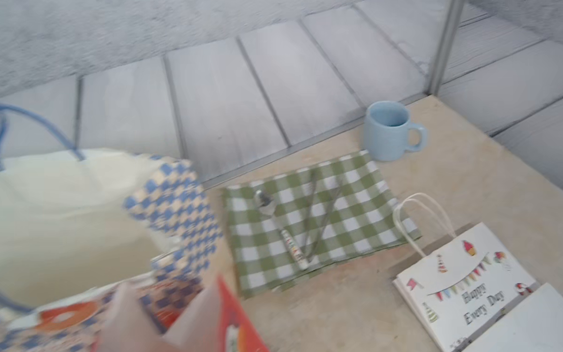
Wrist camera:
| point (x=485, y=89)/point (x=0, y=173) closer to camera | Point (x=0, y=173) |
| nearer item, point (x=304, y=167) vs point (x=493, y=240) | Point (x=493, y=240) |
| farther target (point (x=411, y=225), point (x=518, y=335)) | Point (x=411, y=225) |
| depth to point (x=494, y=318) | 436 mm |
